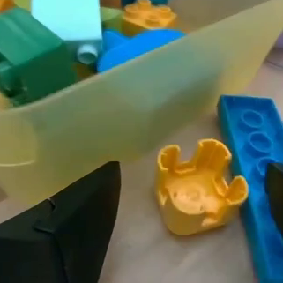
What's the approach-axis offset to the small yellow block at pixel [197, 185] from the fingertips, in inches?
0.5
